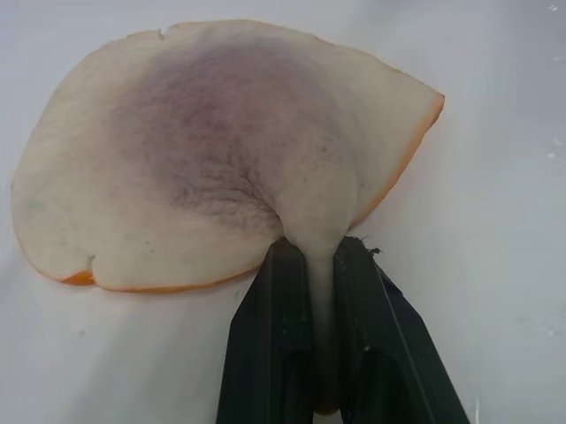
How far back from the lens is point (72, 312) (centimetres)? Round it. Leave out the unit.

10

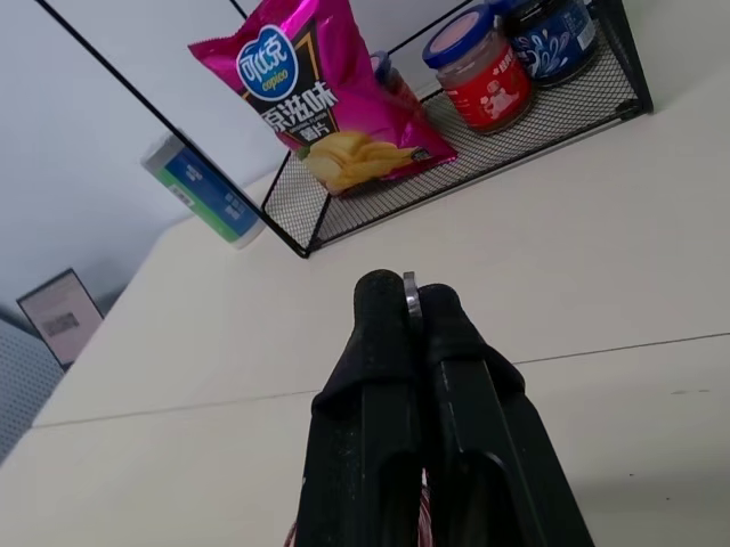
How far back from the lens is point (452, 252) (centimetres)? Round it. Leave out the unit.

30

